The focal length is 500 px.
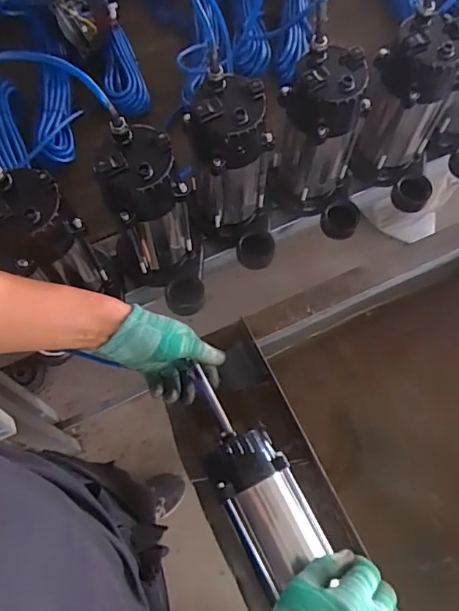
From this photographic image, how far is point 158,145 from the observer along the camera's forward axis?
0.560 m

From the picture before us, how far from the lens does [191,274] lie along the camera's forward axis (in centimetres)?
73.2

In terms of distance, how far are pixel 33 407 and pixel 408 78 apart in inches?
36.85

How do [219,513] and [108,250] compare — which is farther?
[108,250]

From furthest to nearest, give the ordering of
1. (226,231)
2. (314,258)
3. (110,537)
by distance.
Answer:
(314,258)
(226,231)
(110,537)

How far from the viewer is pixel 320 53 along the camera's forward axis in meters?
0.605

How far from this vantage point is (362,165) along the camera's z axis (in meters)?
0.810

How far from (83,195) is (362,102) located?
0.536 meters

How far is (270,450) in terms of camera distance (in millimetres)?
585

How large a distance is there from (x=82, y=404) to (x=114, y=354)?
3.181 ft

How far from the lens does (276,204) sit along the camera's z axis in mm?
827

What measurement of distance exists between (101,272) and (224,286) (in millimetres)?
1052

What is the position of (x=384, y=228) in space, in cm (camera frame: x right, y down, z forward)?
(49.5, -24.4, 162.1)

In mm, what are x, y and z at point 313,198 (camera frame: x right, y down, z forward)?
(127, -162, 772)

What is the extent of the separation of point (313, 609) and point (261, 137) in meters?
0.491

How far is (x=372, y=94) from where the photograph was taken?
0.703 meters

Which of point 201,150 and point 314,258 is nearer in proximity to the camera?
point 201,150

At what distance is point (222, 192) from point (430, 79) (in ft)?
0.953

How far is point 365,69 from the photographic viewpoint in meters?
0.627

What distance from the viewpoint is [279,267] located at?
1706 mm

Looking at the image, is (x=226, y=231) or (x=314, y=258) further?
(x=314, y=258)

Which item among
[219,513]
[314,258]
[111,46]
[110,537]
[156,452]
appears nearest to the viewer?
[110,537]

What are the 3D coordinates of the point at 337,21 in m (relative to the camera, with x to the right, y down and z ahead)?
(0.213, -0.559, 1.020)
